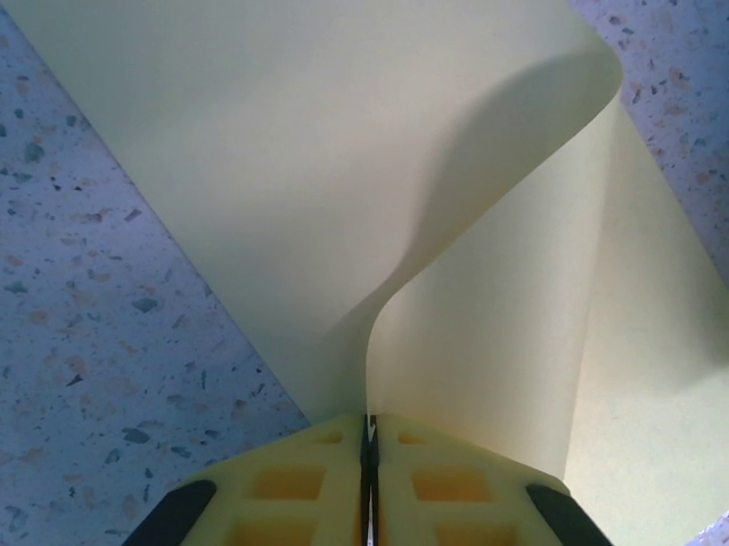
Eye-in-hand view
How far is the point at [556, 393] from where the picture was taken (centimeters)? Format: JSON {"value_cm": 9.6}
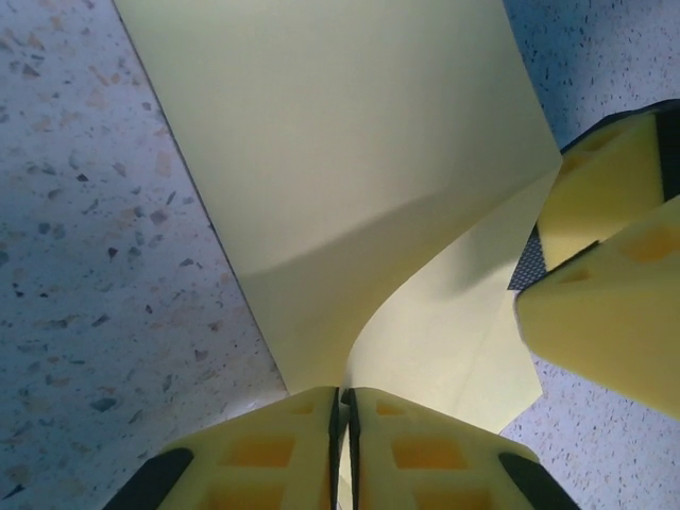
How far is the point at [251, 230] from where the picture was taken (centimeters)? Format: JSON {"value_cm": 10.1}
